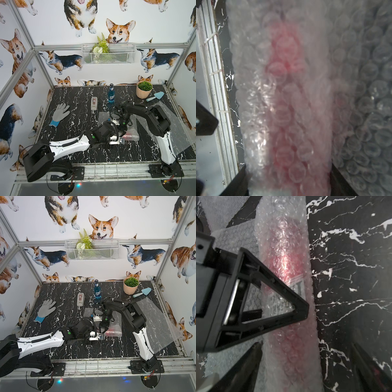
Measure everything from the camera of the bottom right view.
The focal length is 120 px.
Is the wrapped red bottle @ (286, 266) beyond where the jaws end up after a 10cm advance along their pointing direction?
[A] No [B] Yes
A
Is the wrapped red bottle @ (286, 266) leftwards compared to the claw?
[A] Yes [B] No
A
